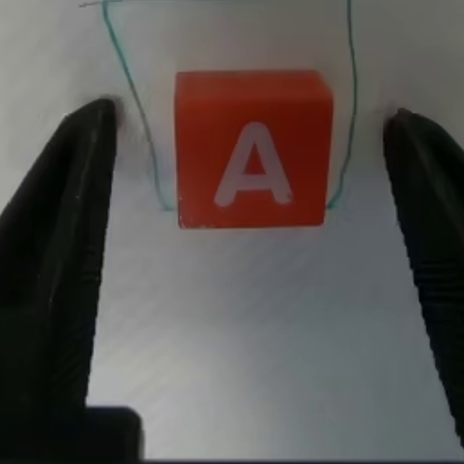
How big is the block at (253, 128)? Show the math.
True size ≈ 3.1 cm
Endpoints: (253, 71), (253, 227)
Size in pixels = 227 - 71 = 156 px
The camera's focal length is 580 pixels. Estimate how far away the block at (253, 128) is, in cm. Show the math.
Distance = focal length · true size / size in pixels = 580 · 3.1 / 156 = 11.5 cm
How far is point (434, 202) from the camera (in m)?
0.099
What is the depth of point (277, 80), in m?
0.113
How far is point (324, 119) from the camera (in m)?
0.107
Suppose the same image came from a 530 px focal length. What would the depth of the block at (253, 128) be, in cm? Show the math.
Distance = focal length · true size / size in pixels = 530 · 3.1 / 156 = 10.5 cm
